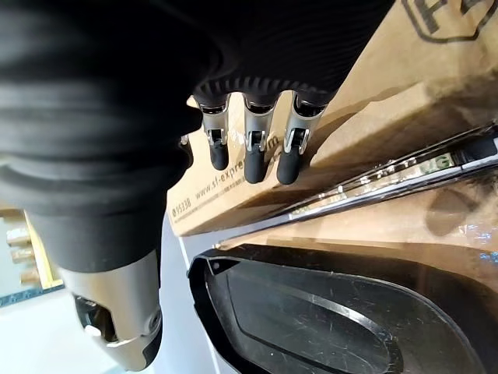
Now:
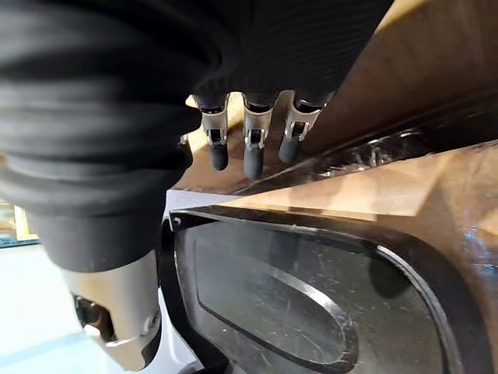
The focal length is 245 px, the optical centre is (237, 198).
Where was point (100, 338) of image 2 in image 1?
on the gripper
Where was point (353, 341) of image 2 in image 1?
[397, 353]
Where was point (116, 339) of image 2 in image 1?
on the gripper
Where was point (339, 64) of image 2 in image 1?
on the gripper
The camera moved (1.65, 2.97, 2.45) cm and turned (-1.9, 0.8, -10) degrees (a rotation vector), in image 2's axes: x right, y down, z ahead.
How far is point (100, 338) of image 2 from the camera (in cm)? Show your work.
Match in image 1: it moves with the camera, so can't triangulate
Depth ≈ 7.5 cm
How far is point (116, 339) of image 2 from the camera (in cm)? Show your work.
Match in image 1: it moves with the camera, so can't triangulate
Depth ≈ 7.8 cm
